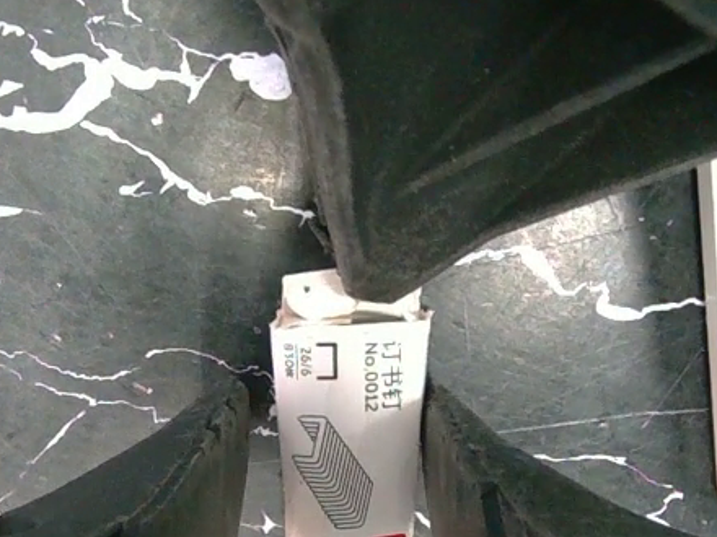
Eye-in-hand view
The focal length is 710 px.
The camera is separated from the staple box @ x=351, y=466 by 130 mm.
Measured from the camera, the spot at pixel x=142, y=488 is 85 mm away.
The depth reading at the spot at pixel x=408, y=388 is 130 mm.
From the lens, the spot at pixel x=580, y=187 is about 105 mm away.
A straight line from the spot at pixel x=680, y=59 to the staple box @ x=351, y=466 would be 88 mm long.
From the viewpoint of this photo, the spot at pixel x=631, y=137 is 99 mm away.
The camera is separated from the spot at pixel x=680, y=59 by 76 mm.
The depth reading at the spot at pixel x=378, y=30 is 79 mm.
